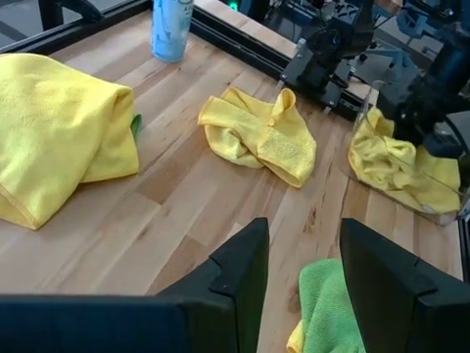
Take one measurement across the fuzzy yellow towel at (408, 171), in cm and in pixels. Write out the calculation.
Real span ≈ 21.6 cm
Edge pixels: (354, 135), (459, 204)
Span in pixels = √((459 - 354)² + (204 - 135)²) = 126 px
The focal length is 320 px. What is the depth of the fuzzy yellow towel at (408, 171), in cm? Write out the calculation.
Depth = focal length · real span / span in pixels = 320 · 21.6 / 126 = 54.9 cm
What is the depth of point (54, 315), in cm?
3.5
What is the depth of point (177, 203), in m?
0.400
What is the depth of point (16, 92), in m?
0.318
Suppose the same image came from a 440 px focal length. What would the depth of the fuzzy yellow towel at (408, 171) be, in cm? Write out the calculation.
Depth = focal length · real span / span in pixels = 440 · 21.6 / 126 = 75.4 cm
